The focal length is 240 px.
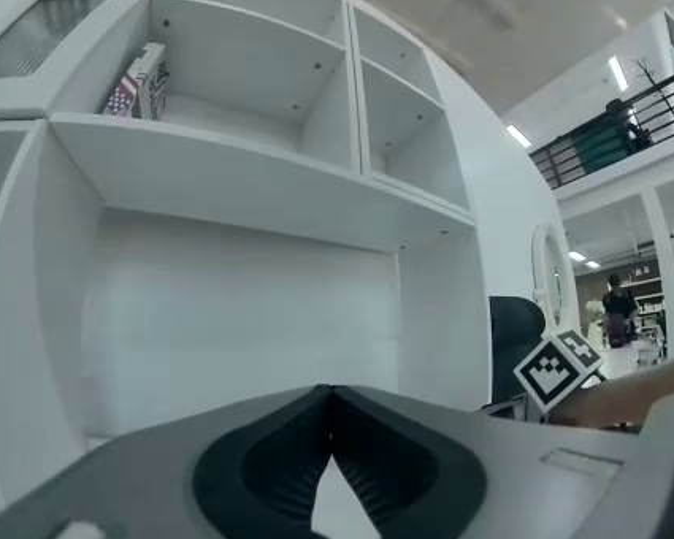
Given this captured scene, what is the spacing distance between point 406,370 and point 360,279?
0.266 metres

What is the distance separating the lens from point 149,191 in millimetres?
308

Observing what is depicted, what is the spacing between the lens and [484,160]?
109.1cm

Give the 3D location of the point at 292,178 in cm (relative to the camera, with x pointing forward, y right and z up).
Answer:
(30.6, -5.9, 12.3)

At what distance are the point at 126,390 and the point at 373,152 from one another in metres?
0.873

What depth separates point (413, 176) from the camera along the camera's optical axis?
617 millimetres

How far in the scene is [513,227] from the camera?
1079 mm

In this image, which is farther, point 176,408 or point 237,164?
point 176,408

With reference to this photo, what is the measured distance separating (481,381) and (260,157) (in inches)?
20.98

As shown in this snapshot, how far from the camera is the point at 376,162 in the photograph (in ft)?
2.298

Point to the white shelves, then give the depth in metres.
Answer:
(227, 189), 0.328 metres

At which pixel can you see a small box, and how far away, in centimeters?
(140, 86), 25.5 centimeters

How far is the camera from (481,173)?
1024 mm

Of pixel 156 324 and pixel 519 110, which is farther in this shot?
pixel 519 110

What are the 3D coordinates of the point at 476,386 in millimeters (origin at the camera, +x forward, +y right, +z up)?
(414, 279, -230)

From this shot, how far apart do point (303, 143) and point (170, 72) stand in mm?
358

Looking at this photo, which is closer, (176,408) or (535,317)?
(176,408)

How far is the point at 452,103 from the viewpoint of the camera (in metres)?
1.095

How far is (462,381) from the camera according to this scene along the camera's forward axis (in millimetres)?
443
